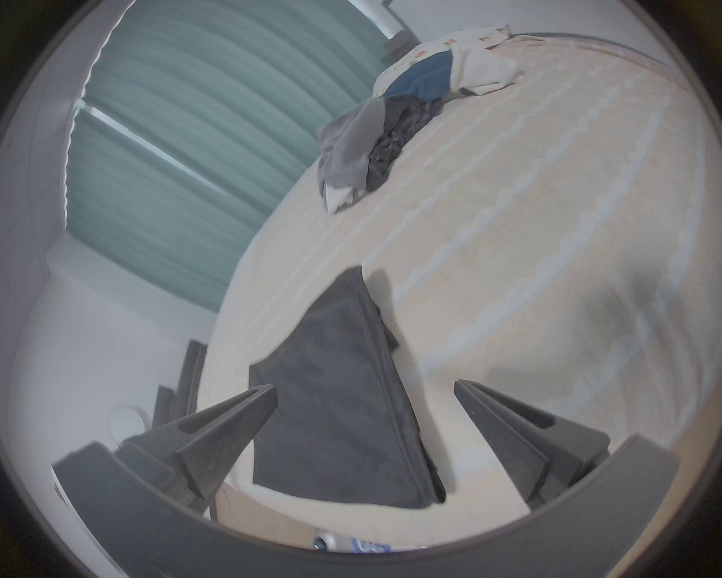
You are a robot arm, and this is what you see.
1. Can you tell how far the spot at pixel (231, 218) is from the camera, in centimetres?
150.1 centimetres
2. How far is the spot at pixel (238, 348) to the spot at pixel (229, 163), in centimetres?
147.2 centimetres
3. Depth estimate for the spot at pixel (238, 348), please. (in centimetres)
51.9 centimetres
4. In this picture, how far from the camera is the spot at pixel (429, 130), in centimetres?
29.3 centimetres
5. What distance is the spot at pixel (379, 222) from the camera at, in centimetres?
26.9 centimetres
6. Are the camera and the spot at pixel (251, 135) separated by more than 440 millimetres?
Yep
